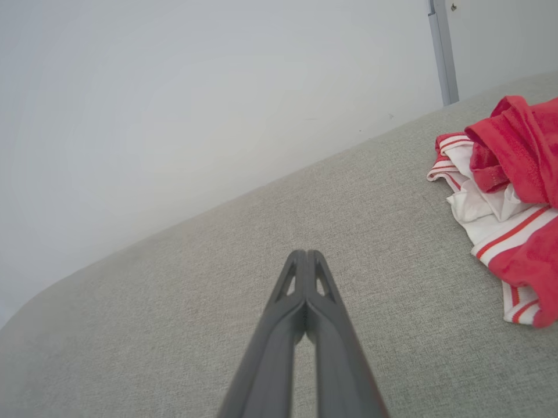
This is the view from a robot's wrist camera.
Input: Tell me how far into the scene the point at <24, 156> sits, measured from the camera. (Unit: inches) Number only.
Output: 20.1
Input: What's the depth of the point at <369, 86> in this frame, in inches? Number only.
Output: 20.5
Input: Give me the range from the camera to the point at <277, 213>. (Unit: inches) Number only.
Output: 13.0
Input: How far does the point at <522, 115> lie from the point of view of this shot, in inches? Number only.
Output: 6.9
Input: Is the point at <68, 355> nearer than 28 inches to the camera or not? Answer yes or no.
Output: Yes.
